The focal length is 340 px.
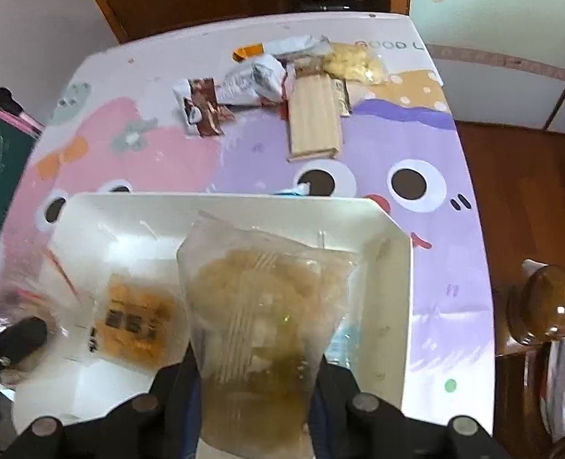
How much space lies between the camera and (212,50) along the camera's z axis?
493 millimetres

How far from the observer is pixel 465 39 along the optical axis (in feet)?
2.732

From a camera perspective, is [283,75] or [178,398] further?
[283,75]

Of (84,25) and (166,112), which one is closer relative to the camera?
(166,112)

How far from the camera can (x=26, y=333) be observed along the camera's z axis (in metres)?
0.131

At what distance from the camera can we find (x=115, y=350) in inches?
10.40

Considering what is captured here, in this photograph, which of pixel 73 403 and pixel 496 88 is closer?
pixel 73 403

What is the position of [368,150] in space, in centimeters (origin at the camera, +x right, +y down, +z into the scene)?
(9.7, -8.8, 36.4)

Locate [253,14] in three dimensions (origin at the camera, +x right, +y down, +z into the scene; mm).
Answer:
(-113, -1002, 1344)

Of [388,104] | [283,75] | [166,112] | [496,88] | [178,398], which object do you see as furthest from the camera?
[496,88]

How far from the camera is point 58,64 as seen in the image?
1.056 m

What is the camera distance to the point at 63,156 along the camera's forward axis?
442mm

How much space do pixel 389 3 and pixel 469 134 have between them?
642mm

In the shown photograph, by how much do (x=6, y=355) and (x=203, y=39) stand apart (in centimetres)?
56.5

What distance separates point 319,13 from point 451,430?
619 millimetres

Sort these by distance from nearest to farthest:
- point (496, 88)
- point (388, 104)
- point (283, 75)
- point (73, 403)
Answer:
point (73, 403) → point (283, 75) → point (388, 104) → point (496, 88)

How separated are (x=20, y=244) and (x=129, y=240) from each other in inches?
8.30

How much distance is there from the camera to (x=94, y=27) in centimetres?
123.6

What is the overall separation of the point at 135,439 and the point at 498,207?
1.265m

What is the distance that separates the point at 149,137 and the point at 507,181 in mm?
1216

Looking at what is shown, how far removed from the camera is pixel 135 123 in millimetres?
441

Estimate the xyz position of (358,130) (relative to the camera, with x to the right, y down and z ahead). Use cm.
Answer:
(9.0, -11.6, 37.8)

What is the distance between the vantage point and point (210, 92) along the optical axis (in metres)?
0.358
